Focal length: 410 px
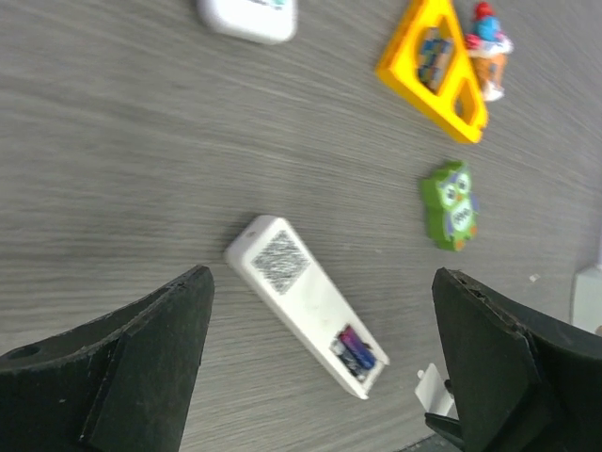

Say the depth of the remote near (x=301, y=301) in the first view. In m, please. Maybe 0.236 m.
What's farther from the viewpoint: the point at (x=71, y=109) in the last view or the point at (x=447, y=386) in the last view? I'd go with the point at (x=447, y=386) in the last view.
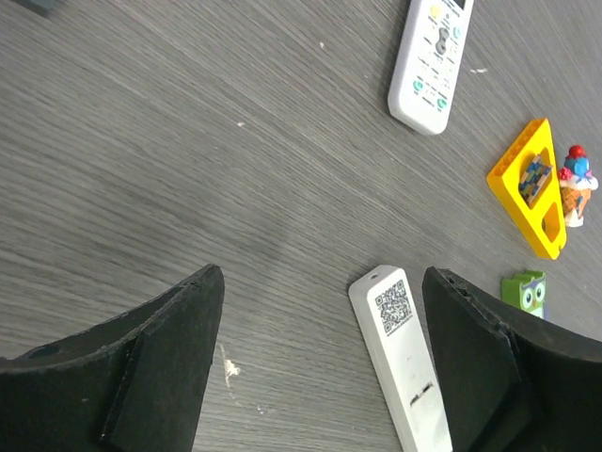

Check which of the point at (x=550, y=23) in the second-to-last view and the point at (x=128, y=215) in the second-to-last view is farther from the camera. I think the point at (x=550, y=23) in the second-to-last view.
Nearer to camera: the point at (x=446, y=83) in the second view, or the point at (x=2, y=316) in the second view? Going with the point at (x=2, y=316) in the second view.
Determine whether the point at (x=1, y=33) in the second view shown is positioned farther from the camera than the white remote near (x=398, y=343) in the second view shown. no
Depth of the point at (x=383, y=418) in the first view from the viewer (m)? Close to 0.328 m.
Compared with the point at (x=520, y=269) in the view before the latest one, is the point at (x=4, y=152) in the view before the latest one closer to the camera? yes
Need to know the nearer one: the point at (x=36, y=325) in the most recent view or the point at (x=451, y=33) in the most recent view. The point at (x=36, y=325) in the most recent view is nearer the lens.
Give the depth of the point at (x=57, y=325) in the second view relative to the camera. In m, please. The depth is 0.175 m.
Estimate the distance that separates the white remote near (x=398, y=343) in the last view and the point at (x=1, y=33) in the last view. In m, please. ~0.246 m
